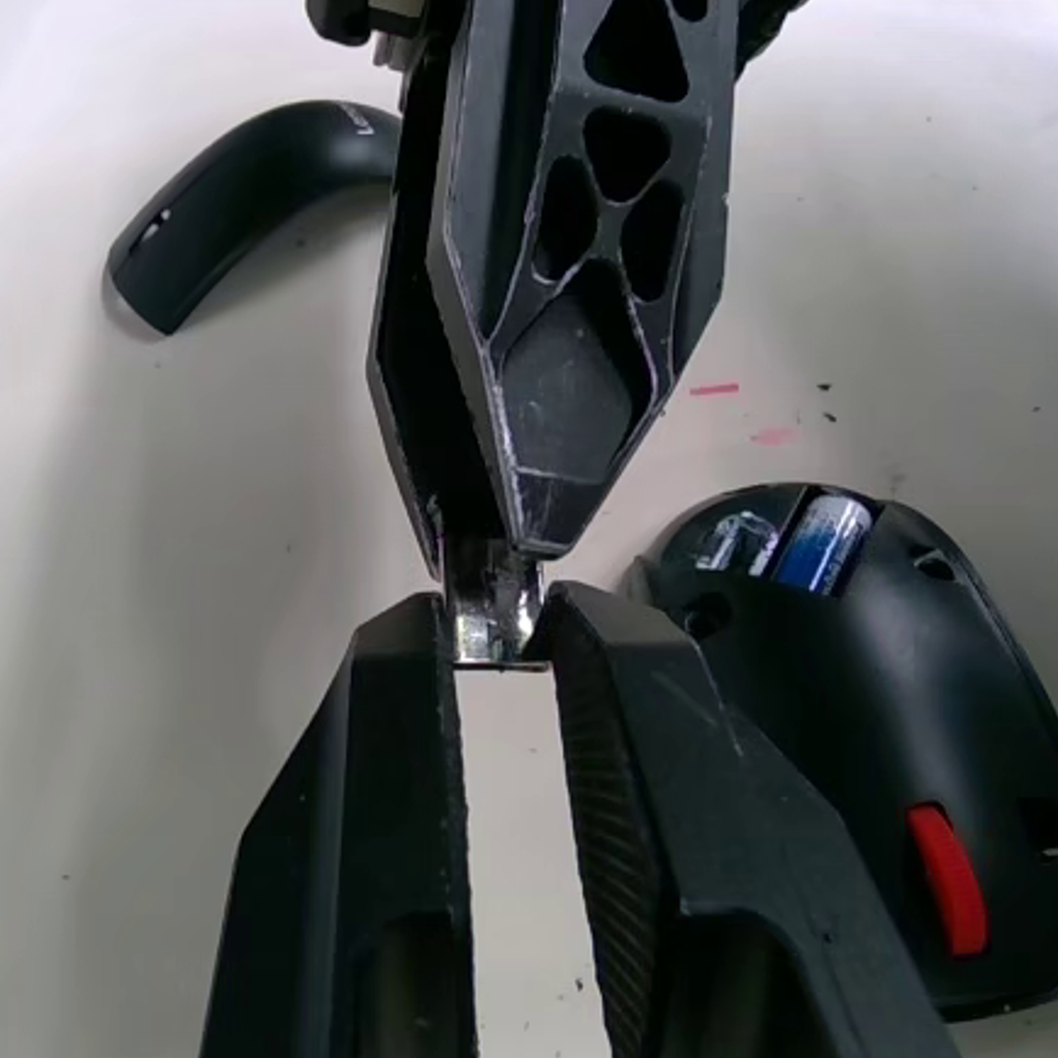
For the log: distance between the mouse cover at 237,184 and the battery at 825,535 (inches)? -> It's about 8.1 in.
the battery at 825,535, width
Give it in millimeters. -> I'd put it at 12 mm.
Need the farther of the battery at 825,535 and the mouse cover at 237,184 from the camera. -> The mouse cover is further away.
